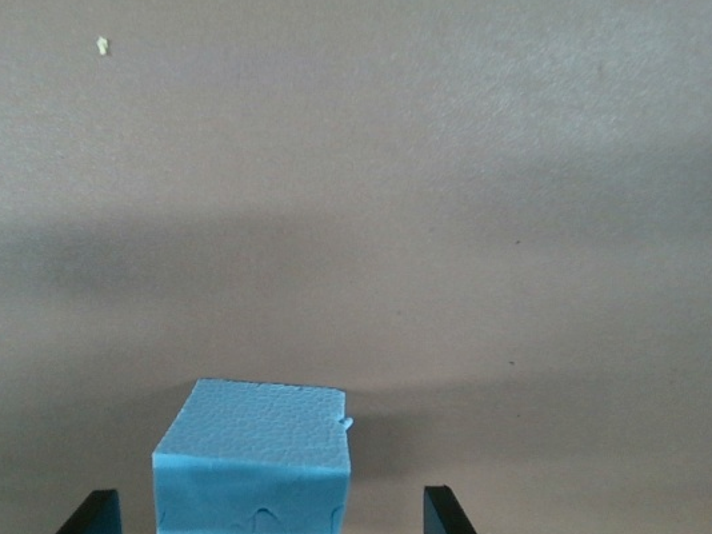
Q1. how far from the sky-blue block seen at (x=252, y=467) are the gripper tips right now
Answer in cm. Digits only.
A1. 2.5

